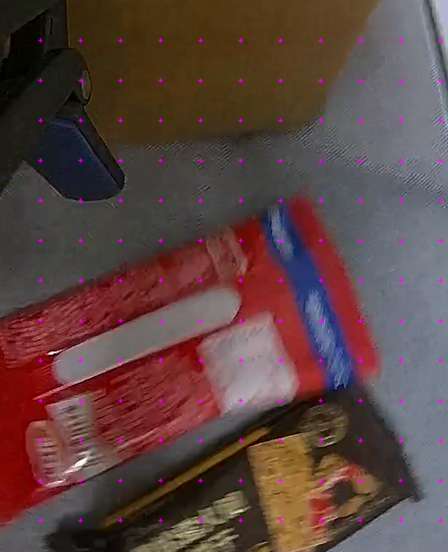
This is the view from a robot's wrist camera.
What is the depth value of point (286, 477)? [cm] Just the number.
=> 15.9
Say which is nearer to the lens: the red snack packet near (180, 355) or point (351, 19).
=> point (351, 19)
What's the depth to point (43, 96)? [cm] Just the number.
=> 8.4
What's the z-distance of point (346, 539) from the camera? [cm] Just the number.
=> 16.7
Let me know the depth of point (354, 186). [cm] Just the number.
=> 20.2
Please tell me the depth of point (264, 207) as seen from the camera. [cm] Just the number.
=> 19.5
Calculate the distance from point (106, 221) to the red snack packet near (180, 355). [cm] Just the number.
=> 5.4
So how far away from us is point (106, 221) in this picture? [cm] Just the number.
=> 18.6
